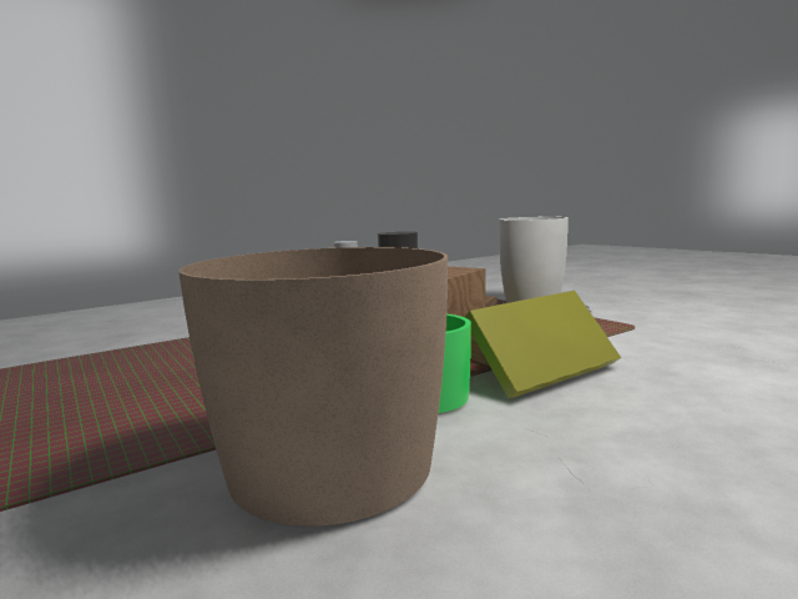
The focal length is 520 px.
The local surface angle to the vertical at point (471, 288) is 0°.
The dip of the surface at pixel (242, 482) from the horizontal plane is 81°.
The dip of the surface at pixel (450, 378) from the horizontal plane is 88°.
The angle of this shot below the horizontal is 11°.
